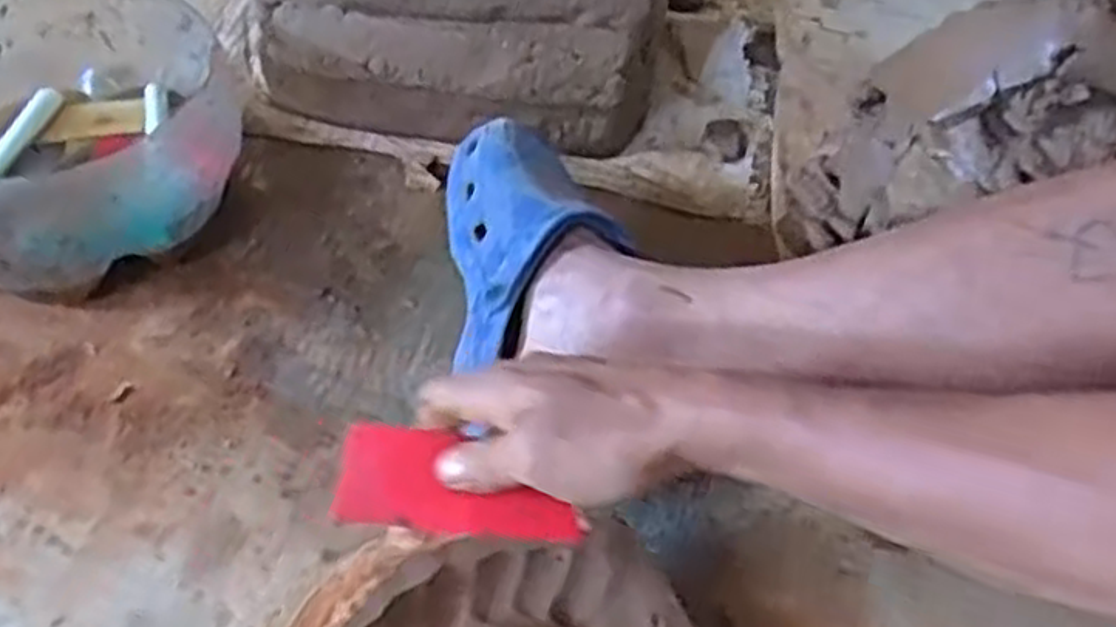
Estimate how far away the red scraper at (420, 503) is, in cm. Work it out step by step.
Edge pixels: (336, 487), (586, 527)
Real span ~ 11.6 cm
Span in pixels = sqrt((586 - 336)**2 + (527 - 487)**2) = 253 px
Focal length ~ 1020 px
Depth = focal length * real span / span in pixels = 1020 * 11.6 / 253 = 46.8 cm
